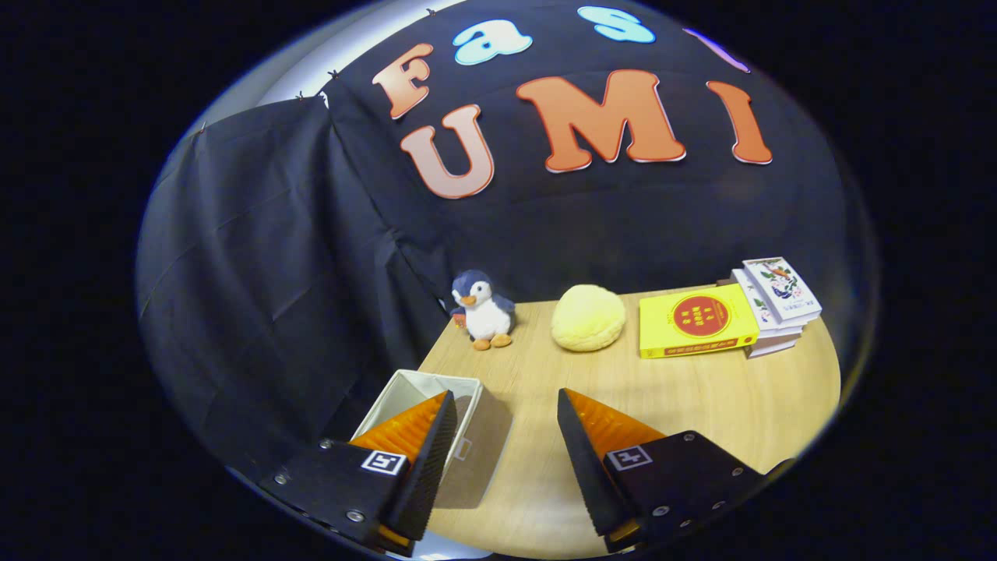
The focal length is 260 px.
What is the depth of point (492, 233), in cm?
82.8
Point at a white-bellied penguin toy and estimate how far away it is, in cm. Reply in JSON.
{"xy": [486, 310], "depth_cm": 64.5}
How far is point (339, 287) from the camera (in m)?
0.828
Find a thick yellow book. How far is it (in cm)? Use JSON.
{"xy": [697, 322], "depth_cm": 43.3}
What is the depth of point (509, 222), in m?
0.772
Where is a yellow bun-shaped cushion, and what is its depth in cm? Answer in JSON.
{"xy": [590, 312], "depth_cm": 50.8}
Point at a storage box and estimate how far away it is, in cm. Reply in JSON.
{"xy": [413, 386], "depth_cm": 45.7}
